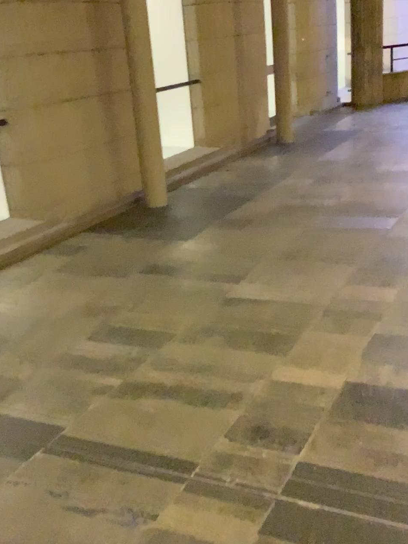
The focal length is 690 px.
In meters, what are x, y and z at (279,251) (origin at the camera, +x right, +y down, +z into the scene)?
(0.50, -0.13, 4.60)

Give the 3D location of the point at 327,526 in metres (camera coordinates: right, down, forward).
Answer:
(0.36, 0.74, 2.00)

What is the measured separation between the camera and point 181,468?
2343mm

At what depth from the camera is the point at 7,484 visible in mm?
2316

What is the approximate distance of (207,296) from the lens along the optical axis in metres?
3.92

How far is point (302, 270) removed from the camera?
13.8ft

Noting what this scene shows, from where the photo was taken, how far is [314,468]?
2285 mm

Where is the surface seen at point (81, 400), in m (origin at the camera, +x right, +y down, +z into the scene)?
(-0.51, 0.53, 2.85)

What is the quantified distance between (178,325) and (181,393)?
736mm

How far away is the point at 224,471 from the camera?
2.31m

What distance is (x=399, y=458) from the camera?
2.30 m

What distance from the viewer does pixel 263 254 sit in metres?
4.57

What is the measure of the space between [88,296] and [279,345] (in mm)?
1359

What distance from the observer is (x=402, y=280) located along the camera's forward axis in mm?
3901

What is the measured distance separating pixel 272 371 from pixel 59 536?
1240 millimetres
